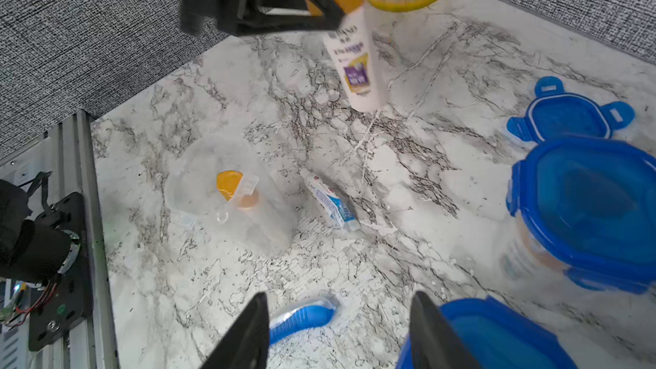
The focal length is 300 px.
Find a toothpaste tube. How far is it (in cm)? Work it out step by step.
Position in the image: (330, 204)
Edges: (302, 168), (354, 230)
Span in the image = sqrt((354 - 302)^2 + (230 - 168)^2) = 81 px
Physical span: about 10.4 cm
Distance = focal length * physical span / span in the image = 300 * 10.4 / 81 = 38.5 cm
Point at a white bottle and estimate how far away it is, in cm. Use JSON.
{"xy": [354, 64], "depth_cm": 23.8}
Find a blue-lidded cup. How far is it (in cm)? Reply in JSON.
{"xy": [500, 357], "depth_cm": 14.9}
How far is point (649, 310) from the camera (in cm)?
25.5
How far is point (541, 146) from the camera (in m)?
0.199
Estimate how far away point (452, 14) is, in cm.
52.0
